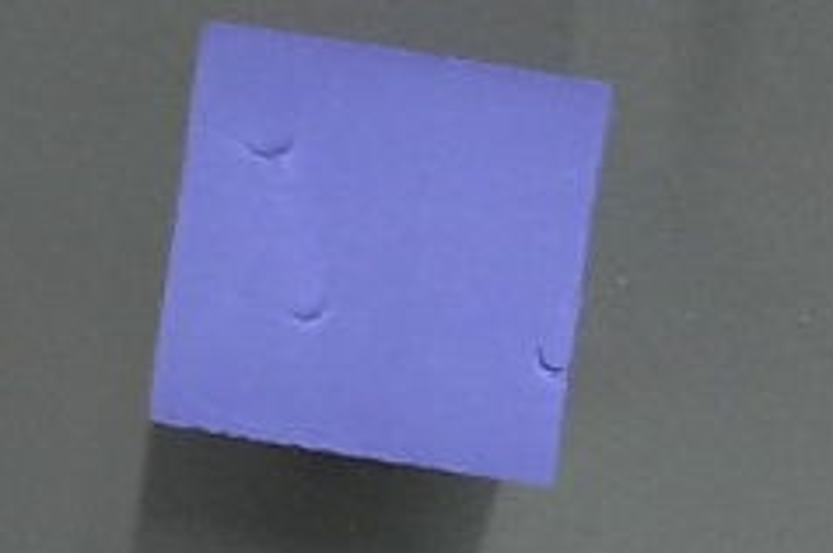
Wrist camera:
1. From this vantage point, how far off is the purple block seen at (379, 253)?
0.24 m
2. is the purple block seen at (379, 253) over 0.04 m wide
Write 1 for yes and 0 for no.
1
